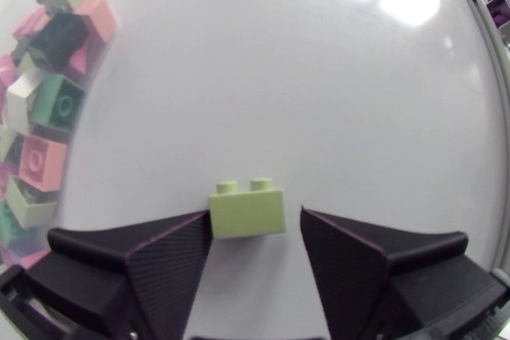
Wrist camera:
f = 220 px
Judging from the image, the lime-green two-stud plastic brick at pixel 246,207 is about 3 cm long.
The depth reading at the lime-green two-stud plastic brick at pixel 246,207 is 9 cm.
